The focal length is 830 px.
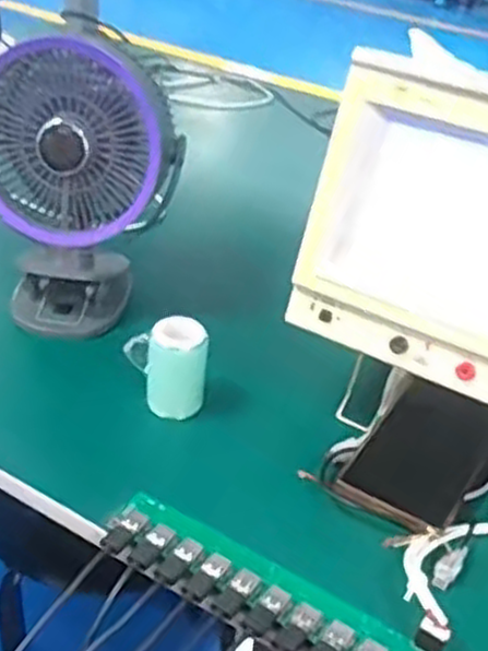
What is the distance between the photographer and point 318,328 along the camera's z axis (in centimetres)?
54.9

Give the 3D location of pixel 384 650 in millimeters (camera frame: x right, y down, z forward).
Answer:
(76, 174, 433)

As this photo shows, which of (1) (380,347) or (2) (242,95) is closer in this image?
(1) (380,347)

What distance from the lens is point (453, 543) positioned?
506mm

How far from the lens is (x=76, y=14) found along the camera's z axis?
1.401 meters

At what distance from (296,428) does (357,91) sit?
23.4 cm

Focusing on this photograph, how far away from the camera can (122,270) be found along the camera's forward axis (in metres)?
0.718

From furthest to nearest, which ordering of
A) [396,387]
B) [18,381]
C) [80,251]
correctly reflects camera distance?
[18,381] > [80,251] > [396,387]

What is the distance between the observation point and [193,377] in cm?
58.2

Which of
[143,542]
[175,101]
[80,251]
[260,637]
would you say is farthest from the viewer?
[175,101]

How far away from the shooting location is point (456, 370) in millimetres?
510

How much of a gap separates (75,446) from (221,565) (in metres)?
1.002

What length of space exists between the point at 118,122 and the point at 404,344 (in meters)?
0.284

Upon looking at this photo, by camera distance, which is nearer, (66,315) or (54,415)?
(66,315)

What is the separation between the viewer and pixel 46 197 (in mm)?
666

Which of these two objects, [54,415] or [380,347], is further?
[54,415]

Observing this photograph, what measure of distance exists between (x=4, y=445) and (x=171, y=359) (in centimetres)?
96.1

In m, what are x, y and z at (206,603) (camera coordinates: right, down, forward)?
(-0.021, 0.155, 0.449)

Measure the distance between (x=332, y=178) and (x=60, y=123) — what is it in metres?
0.231

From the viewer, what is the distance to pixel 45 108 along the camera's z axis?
0.649m

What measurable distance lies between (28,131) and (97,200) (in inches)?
2.83

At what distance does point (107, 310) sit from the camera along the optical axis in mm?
693

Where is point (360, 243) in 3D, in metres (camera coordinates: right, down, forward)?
(0.072, -0.050, 0.526)
